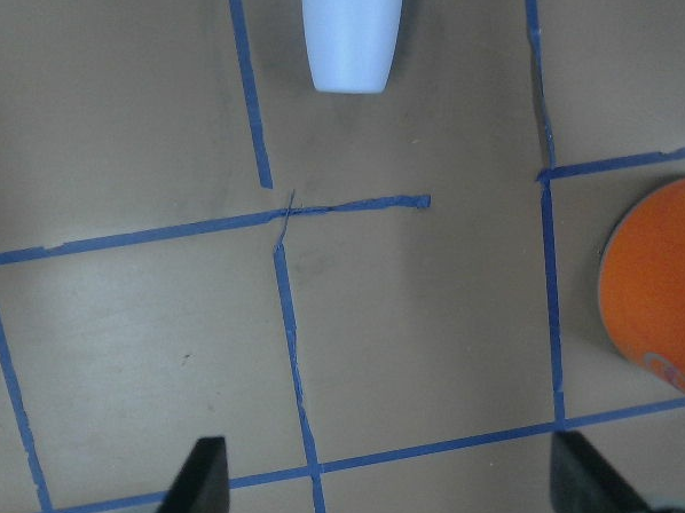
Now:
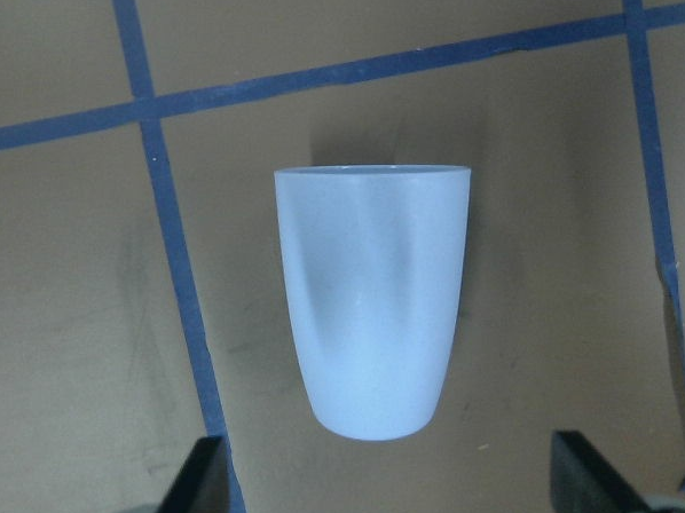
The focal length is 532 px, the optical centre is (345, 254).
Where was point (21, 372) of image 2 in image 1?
[139, 72]
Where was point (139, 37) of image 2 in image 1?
out of view
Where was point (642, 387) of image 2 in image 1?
[515, 110]
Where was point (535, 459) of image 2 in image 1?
[447, 152]
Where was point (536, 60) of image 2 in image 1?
out of view
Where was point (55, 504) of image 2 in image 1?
[156, 158]
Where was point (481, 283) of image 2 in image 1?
[418, 34]
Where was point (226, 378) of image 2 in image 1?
[262, 84]
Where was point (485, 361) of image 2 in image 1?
[419, 85]
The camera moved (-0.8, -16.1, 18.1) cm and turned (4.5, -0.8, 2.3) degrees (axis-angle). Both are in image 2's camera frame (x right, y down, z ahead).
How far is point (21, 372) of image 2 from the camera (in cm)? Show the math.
In image 1: (139, 72)
Lens distortion: small
Corrected for the turn = (139, 72) rotated by (-4.5, 0.8, -2.3) degrees = (146, 126)
Disparity in y = 126 - 372 = -246 px
Pixels from centre = 126 - 254 = -128 px
Depth = (focal length × move down - pixels from centre × move ahead) / disparity = (532 × (-16.1) - (-128) × 18.1) / (-246) = (-8565.2 - (-2316.8)) / (-246) = -6248.4 / (-246) = 25.4 cm
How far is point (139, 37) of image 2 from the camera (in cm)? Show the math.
In image 1: out of view, so can't triangulate
Depth ≈ 23.9 cm
